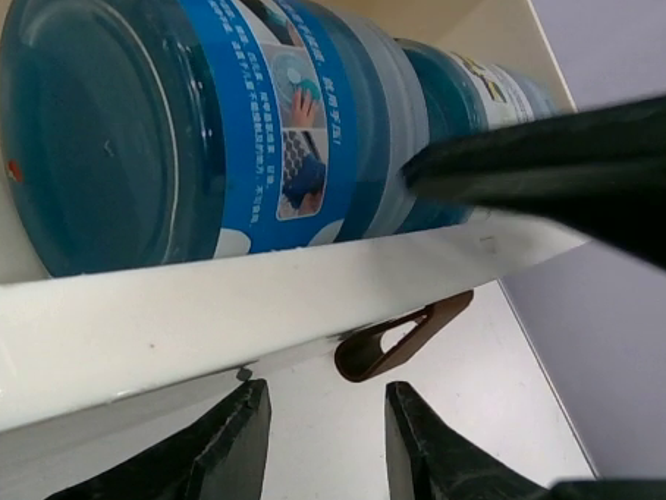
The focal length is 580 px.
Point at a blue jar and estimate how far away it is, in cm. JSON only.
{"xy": [191, 116], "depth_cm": 8.8}
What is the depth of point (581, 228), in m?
0.110
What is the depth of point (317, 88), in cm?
10.4
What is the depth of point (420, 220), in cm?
13.8
